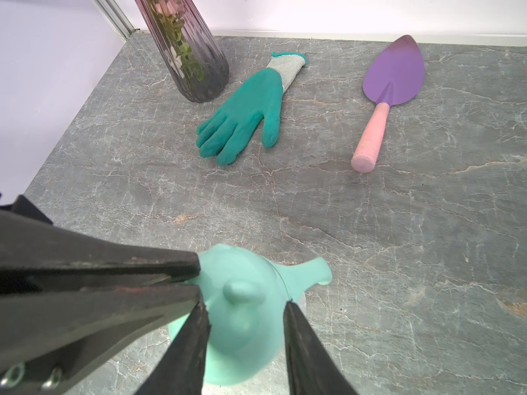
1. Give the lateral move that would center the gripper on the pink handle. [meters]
0.138 meters right.
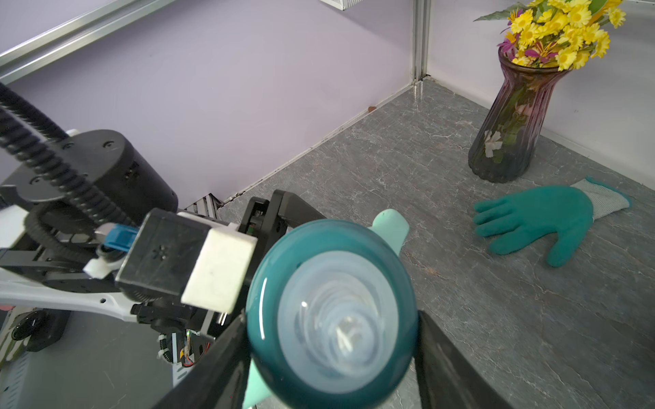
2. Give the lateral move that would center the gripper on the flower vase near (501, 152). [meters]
0.296 meters right.
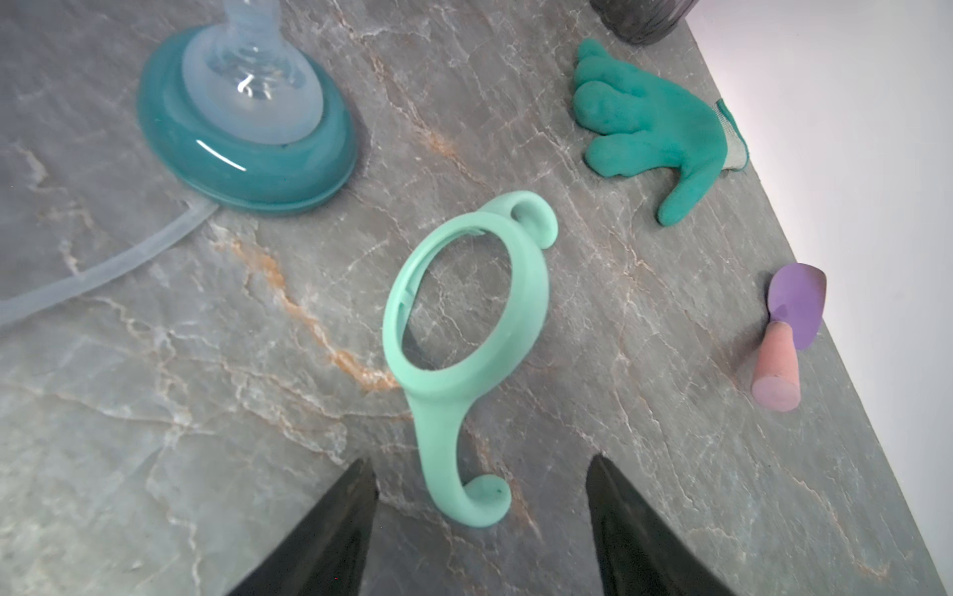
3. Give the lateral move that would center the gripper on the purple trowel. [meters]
0.310 meters right.
